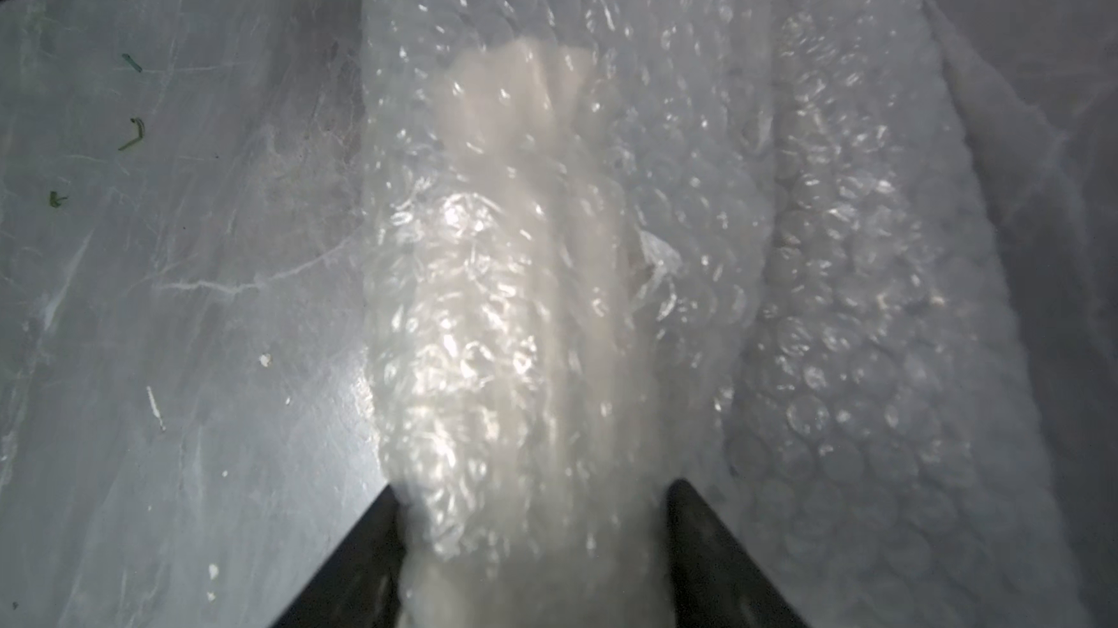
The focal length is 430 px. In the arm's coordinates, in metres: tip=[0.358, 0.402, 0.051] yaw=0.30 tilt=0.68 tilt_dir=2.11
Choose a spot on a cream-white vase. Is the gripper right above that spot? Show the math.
Cream-white vase: at (530, 167)
Going straight down, the gripper lands at: (544, 466)
Gap right in the picture ≈ 0.006 m (measured in the arm's xy plane; from this camera angle, the point appears left of the landing spot)
Gap up in the picture ≈ 0.063 m
Picture right, in the arm's axes = (cos(yaw), sin(yaw)) = (cos(0.30), sin(0.30)) = (0.955, 0.296)
Picture up, in the arm's axes = (-sin(yaw), cos(yaw)) = (-0.296, 0.955)
Move = gap right × picture right + gap up × picture up = 0.006 × (0.955, 0.296) + 0.063 × (-0.296, 0.955) = (-0.013, 0.062) m
Goal = tip + move = (0.358, 0.402) + (-0.013, 0.062) = (0.345, 0.464) m
Distance to move = √((-0.013)² + 0.062²) = 0.063 m
Lined up (within 0.02 m)? 0.063 ≥ 0.02, so no
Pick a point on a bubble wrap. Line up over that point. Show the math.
Bubble wrap: at (820, 222)
Going straight down, the gripper lands at: (544, 466)
Gap right in the picture ≈ 0.080 m
Gap up in the picture ≈ 0.066 m
Picture right, in the arm's axes = (cos(yaw), sin(yaw)) = (cos(0.30), sin(0.30)) = (0.955, 0.296)
Picture up, in the arm's axes = (-sin(yaw), cos(yaw)) = (-0.296, 0.955)
Move = gap right × picture right + gap up × picture up = 0.080 × (0.955, 0.296) + 0.066 × (-0.296, 0.955) = (0.057, 0.087) m
Goal = tip + move = (0.358, 0.402) + (0.057, 0.087) = (0.415, 0.489) m
Distance to move = √(0.057² + 0.087²) = 0.104 m
Already lined up (within 0.02 m)? 0.104 ≥ 0.02, so no
